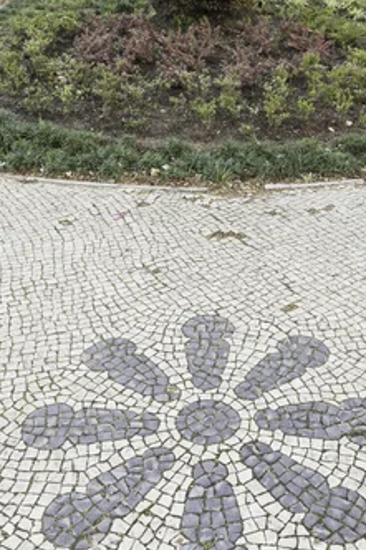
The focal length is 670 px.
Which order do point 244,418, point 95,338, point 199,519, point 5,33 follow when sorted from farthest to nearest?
point 5,33 > point 95,338 > point 244,418 > point 199,519

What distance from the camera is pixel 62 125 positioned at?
614 centimetres

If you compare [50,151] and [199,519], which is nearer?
[199,519]

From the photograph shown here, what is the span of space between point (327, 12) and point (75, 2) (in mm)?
3938

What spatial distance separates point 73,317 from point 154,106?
3.21 m

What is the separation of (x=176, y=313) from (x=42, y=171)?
2.40 m

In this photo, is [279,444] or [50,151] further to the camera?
[50,151]

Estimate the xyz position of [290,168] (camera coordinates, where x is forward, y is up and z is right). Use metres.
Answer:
(5.27, 0.85, 0.86)

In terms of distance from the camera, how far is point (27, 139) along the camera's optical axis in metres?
5.81

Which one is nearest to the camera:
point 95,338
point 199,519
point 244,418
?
point 199,519

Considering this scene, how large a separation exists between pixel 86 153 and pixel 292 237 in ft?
6.77

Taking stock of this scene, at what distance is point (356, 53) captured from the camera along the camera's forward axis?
23.1 feet

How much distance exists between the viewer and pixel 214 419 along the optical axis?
2863 mm

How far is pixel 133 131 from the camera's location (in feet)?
19.5

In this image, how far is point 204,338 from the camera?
3397mm

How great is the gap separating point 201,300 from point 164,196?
1524 mm

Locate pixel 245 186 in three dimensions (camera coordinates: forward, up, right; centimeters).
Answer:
(516, 69, 49)

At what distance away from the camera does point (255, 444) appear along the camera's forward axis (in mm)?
2721

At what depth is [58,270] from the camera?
4086mm

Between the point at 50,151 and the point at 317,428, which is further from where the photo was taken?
the point at 50,151

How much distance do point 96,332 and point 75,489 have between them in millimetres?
1048

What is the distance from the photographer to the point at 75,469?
2643mm

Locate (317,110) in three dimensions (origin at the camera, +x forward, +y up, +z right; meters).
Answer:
(6.20, 1.55, 1.26)
